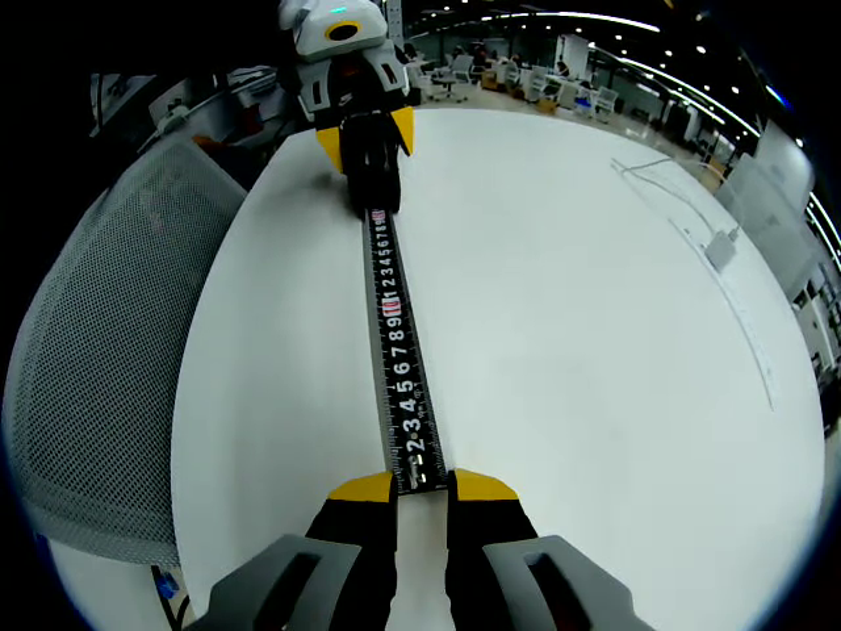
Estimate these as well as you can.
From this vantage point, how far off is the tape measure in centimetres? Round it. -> 13 cm.
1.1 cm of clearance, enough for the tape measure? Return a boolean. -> False
